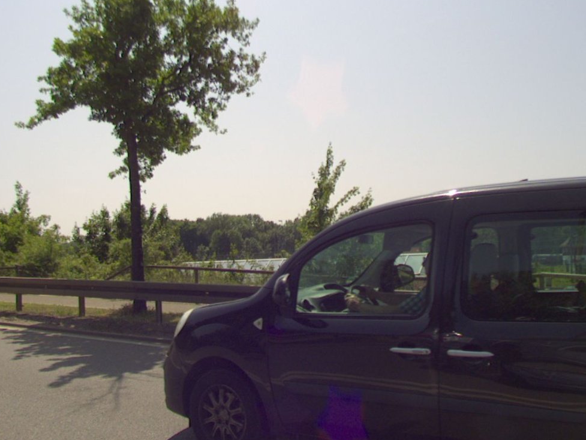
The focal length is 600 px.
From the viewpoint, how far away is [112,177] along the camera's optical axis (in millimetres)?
13217

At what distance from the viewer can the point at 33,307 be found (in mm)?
13640

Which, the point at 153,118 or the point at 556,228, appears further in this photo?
the point at 153,118

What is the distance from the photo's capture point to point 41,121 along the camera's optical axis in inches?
488

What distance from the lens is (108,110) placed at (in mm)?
11937

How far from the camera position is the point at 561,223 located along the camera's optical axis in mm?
3069

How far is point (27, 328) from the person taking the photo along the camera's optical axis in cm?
1039

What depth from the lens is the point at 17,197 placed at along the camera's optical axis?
24.9 metres

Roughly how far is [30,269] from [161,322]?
33.4 feet

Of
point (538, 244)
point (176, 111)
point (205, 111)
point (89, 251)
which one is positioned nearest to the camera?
point (538, 244)

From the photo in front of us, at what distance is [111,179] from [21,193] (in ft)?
46.1

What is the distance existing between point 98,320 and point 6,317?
7.60ft

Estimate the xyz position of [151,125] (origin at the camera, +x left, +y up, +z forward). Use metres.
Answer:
(2.81, 1.81, 11.71)

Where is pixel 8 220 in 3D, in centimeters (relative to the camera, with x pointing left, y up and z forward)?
(1171, 1, 2391)

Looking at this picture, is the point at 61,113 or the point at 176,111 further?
the point at 61,113

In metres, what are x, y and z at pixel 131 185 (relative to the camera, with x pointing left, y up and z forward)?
(3.08, 0.65, 11.25)

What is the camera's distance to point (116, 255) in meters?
18.6

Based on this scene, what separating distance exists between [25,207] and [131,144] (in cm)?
1280

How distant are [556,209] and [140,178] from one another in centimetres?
952

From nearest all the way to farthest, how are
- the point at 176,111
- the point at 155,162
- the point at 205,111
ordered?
the point at 176,111 → the point at 205,111 → the point at 155,162

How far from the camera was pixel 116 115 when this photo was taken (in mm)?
11918

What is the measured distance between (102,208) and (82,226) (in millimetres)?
1077

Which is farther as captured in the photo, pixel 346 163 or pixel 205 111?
pixel 346 163
